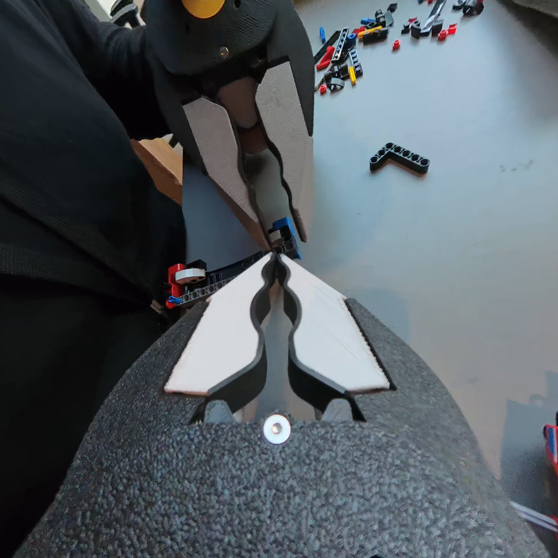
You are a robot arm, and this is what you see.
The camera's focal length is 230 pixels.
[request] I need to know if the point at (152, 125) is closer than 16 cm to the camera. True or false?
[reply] False.
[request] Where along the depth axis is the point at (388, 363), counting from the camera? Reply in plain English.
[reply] I'd say 7.1 cm.
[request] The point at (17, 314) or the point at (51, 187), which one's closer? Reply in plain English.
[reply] The nearer one is the point at (17, 314).
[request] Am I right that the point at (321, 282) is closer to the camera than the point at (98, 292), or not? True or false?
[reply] True.
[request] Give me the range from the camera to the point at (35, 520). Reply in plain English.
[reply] It's 12.6 cm away.
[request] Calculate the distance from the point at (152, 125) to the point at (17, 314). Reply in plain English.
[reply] They're about 25.7 cm apart.
